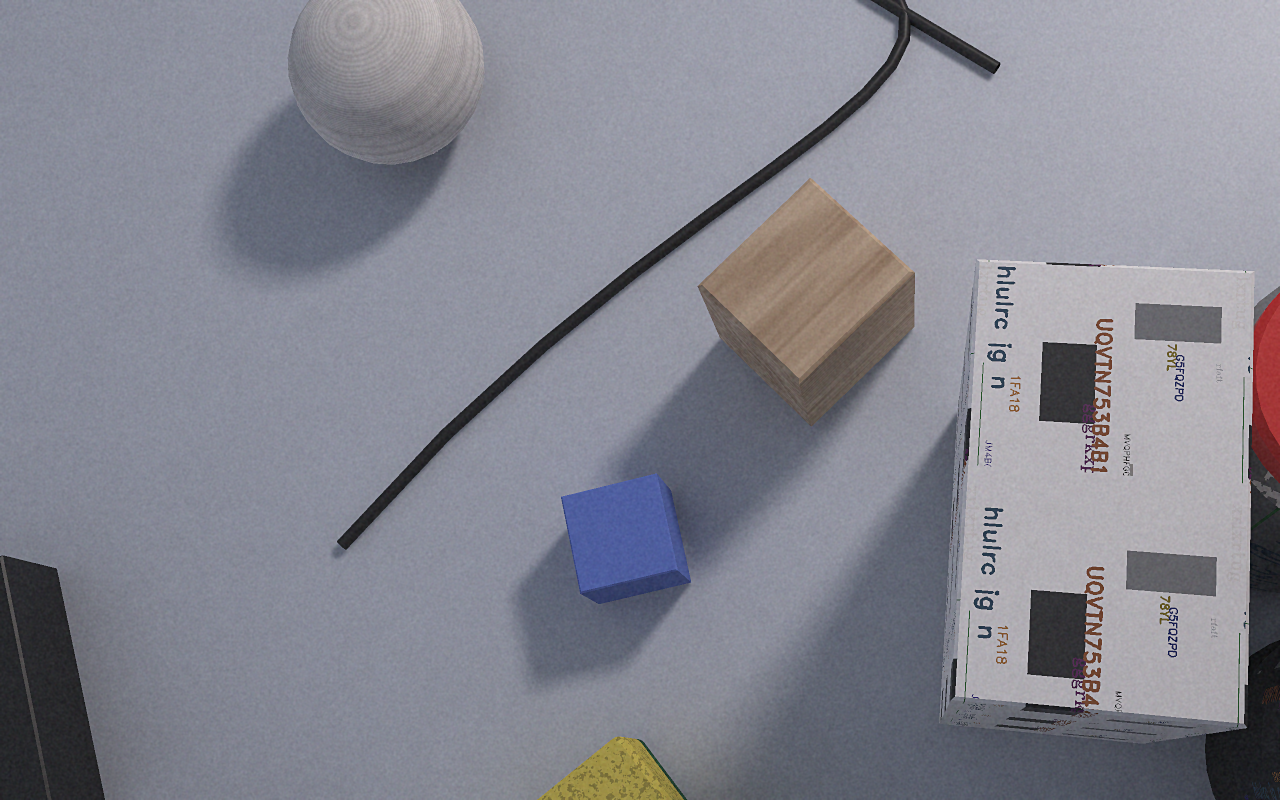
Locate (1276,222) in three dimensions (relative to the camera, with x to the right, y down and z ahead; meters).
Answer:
(0.207, -0.058, 0.504)

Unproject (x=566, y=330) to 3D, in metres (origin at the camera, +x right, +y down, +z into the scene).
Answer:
(-0.025, -0.024, 0.533)

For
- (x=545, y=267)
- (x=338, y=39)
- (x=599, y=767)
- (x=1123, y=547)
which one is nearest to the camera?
(x=1123, y=547)

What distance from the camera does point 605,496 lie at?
48.8 centimetres

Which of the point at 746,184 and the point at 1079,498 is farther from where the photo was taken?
the point at 746,184

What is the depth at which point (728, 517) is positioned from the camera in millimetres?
512

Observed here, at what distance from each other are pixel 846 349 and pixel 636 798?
0.148 m

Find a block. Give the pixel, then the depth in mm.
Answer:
[811, 301], 462 mm

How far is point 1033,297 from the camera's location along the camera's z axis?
354 mm

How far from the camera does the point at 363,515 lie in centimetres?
52.9

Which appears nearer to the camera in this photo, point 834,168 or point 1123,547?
point 1123,547

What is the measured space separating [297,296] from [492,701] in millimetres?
162

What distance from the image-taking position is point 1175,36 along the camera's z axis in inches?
20.66

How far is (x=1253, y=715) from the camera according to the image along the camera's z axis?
1.339 ft

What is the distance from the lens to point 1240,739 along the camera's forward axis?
42.0cm

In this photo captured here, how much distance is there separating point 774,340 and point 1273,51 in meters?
0.205

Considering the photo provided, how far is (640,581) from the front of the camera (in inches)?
19.07

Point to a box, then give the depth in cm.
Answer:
(1102,503), 34.1 cm

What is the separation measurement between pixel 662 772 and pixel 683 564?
0.065 metres
